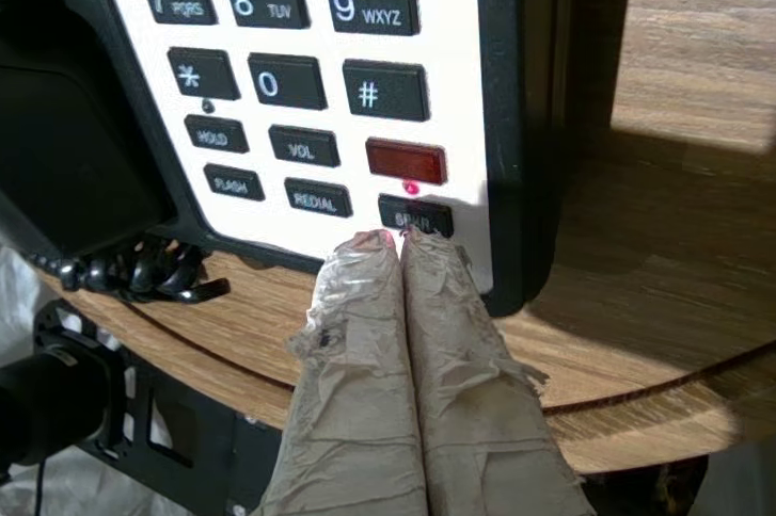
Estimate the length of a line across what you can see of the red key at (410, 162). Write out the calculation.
Real span ≈ 1.5 cm
Endpoints: (367, 156), (445, 168)
Apparent span = √((445 − 367)² + (168 − 156)²) = 79 px
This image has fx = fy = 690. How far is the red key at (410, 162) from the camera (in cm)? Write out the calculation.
Distance = focal length × real span / apparent span = 690 × 1.5 / 79 = 13.1 cm
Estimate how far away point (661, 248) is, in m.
0.14
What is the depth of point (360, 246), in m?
0.12
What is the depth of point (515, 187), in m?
0.12
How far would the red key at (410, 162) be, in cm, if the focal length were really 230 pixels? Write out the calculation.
Distance = focal length × real span / apparent span = 230 × 1.5 / 79 = 4.4 cm
